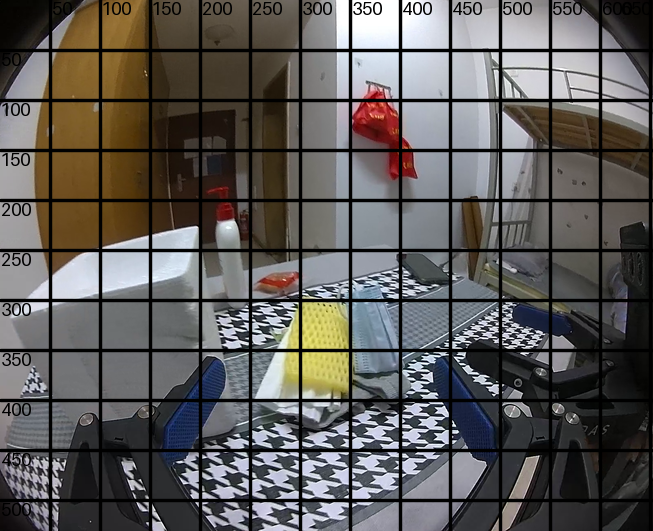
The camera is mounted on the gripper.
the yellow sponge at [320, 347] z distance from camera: 0.24 m
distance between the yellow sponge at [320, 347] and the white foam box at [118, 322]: 0.18 m
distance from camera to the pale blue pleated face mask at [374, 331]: 0.24 m
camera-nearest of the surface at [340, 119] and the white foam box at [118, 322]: the white foam box at [118, 322]
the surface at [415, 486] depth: 0.15 m
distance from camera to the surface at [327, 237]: 1.62 m
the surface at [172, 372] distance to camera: 0.15 m
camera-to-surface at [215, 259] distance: 2.88 m
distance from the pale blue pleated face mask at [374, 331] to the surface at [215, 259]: 3.03 m
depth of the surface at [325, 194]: 1.53 m
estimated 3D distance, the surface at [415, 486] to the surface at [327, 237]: 1.55 m
